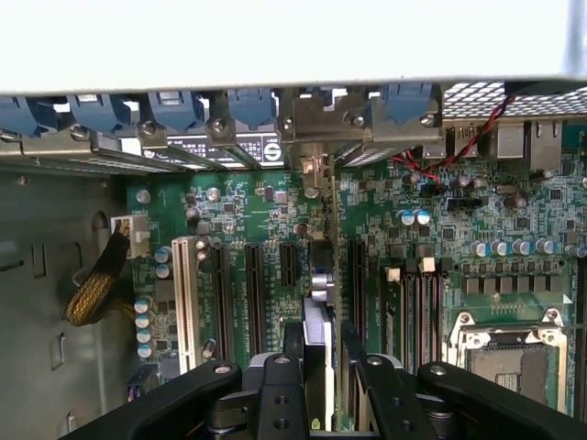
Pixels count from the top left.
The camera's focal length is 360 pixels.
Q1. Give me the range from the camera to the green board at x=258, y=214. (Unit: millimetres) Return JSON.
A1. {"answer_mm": 217}

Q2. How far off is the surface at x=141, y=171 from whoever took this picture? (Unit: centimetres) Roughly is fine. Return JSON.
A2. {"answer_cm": 19}

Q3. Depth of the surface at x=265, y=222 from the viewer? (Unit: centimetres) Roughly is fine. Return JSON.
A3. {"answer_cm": 22}

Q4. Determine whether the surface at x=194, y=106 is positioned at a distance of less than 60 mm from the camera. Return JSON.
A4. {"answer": false}

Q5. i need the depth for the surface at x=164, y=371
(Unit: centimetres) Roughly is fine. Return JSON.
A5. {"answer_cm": 22}

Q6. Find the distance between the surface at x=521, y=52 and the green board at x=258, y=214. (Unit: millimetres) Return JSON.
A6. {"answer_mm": 167}

